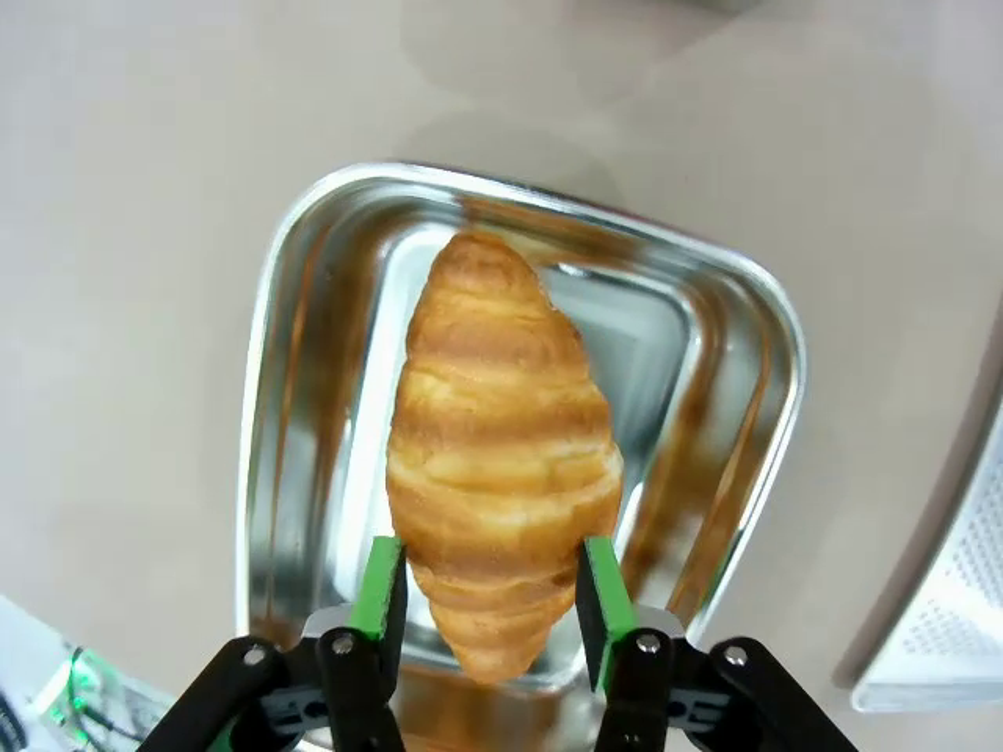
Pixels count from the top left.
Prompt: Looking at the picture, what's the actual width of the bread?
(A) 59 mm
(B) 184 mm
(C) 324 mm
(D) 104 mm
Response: (A)

